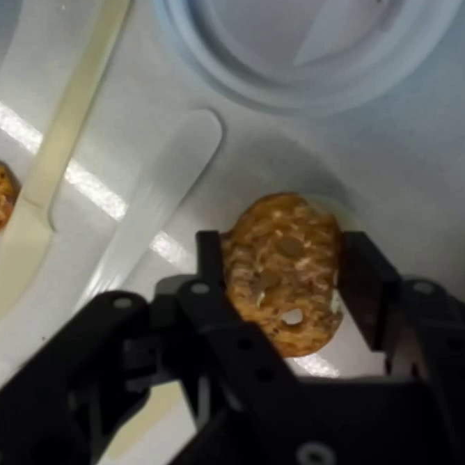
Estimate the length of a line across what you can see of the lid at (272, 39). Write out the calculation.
Real size ≈ 8.2 cm
Edge pixels: (174, 39), (440, 39)
Size in the image = 440 - 174 = 266 px
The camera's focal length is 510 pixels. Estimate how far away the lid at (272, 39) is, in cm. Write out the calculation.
Depth = focal length × real size / size in the image = 510 × 8.2 / 266 = 15.7 cm
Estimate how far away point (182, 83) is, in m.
0.176
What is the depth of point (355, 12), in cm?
16.4
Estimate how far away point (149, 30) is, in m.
0.172
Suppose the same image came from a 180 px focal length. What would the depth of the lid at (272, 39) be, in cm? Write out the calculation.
Depth = focal length × real size / size in the image = 180 × 8.2 / 266 = 5.5 cm
